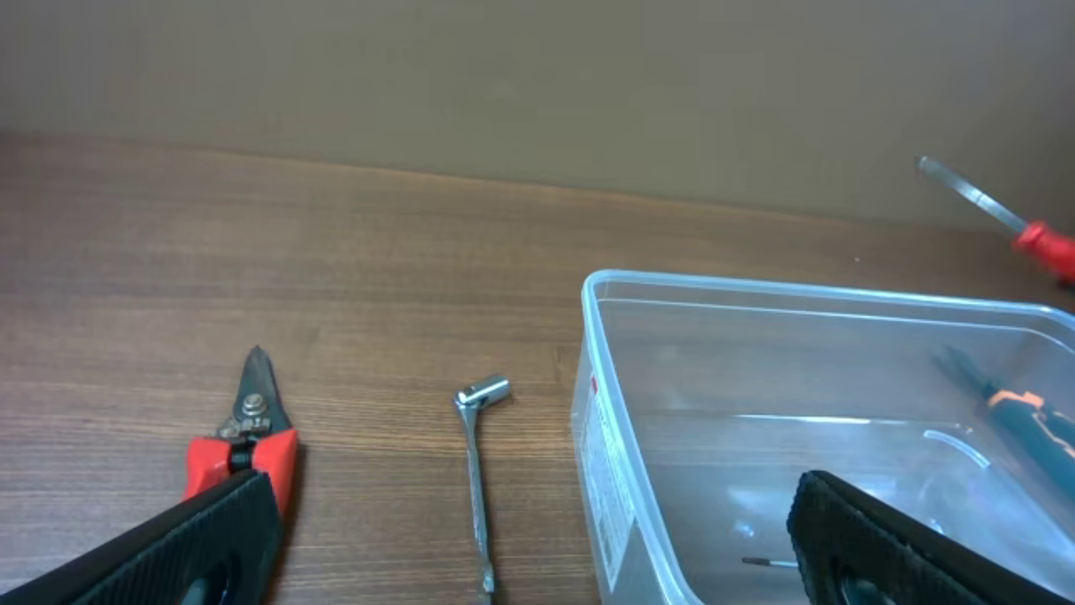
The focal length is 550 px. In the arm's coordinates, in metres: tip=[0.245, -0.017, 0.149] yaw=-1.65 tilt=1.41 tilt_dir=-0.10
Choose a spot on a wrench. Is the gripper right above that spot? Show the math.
Wrench: at (491, 389)
Going straight down, the gripper lands: below the image
Offset right in the image: about -0.006 m
Offset up in the image: about 0.180 m
Image right, in the arm's axes = (cos(yaw), sin(yaw)) = (cos(-1.65), sin(-1.65)) = (-0.079, -0.997)
Image up, in the arm's axes = (-sin(yaw), cos(yaw)) = (0.997, -0.079)
Move = offset right * image right + offset up * image up = -0.006 * (-0.079, -0.997) + 0.180 * (0.997, -0.079) = (0.180, -0.008) m
Goal = tip + move = (0.245, -0.017) + (0.180, -0.008) = (0.425, -0.025) m
Distance to move = sqrt(0.180^2 + (-0.008)^2) = 0.180 m
Lined up (within 0.02 m)? 0.180 >= 0.02, so no
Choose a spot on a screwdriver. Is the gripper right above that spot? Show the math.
Screwdriver: at (1038, 241)
Going straight down, the gripper lands: below the image
Offset right in the image: about 0.189 m
Offset up in the image: about 0.123 m
Image right, in the arm's axes = (cos(yaw), sin(yaw)) = (cos(-1.65), sin(-1.65)) = (-0.079, -0.997)
Image up, in the arm's axes = (-sin(yaw), cos(yaw)) = (0.997, -0.079)
Move = offset right * image right + offset up * image up = 0.189 * (-0.079, -0.997) + 0.123 * (0.997, -0.079) = (0.108, -0.198) m
Goal = tip + move = (0.245, -0.017) + (0.108, -0.198) = (0.353, -0.215) m
Distance to move = sqrt(0.108^2 + (-0.198)^2) = 0.226 m
Lined up (within 0.02 m)? 0.226 >= 0.02, so no
